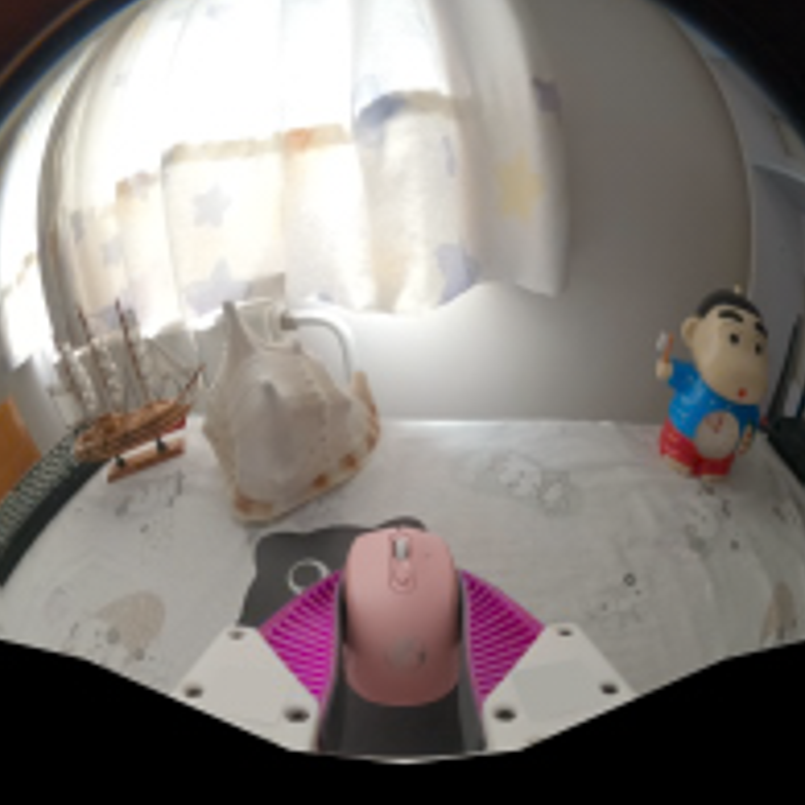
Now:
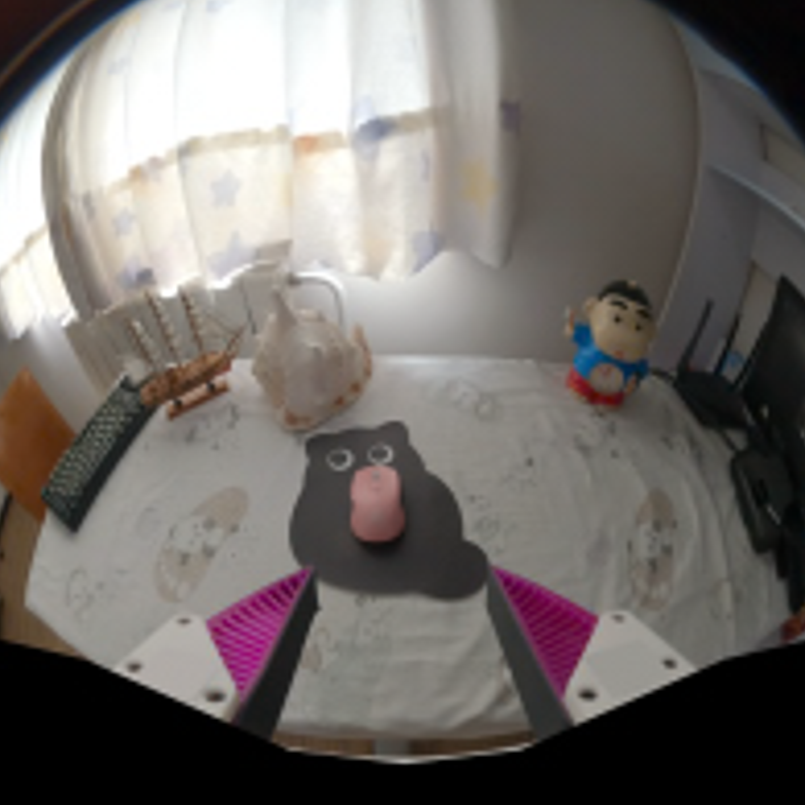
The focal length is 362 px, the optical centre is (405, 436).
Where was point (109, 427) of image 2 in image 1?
[48, 477]
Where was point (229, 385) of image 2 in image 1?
[184, 448]
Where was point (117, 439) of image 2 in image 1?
[51, 493]
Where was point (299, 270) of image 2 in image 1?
[294, 308]
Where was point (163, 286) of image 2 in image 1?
[142, 323]
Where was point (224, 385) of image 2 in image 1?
[179, 447]
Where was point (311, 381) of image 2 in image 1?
[267, 444]
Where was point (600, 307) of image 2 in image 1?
[706, 326]
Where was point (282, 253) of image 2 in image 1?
[278, 289]
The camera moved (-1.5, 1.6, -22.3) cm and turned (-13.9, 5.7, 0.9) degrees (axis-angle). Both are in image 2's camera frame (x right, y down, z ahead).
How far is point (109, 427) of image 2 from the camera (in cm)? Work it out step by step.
Match in image 1: (48, 477)
Lens distortion: too large to triangulate
Depth by eye ≈ 48.8 cm
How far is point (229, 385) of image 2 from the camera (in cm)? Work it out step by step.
Match in image 1: (184, 448)
Lens distortion: too large to triangulate
Depth by eye ≈ 60.8 cm
